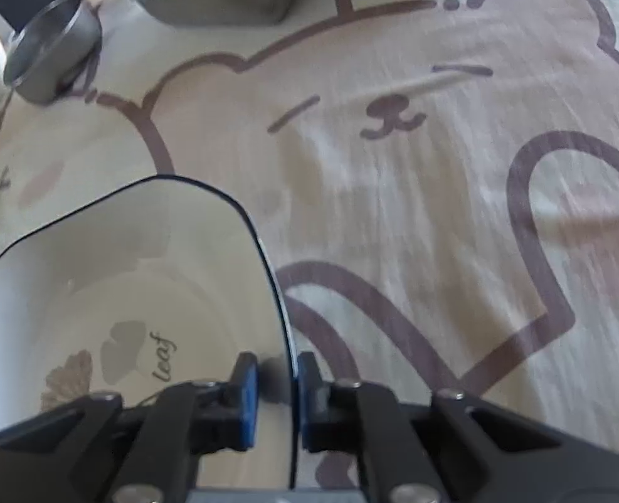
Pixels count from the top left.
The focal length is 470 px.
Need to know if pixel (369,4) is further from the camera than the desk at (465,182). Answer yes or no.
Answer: Yes.
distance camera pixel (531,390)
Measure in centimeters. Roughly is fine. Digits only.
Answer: 17
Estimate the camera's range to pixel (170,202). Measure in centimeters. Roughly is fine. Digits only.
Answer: 17
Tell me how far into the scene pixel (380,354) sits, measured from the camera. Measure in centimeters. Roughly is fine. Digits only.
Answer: 19
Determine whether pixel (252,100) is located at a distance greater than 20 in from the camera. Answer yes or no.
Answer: No.
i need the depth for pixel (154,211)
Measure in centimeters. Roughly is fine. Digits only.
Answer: 18
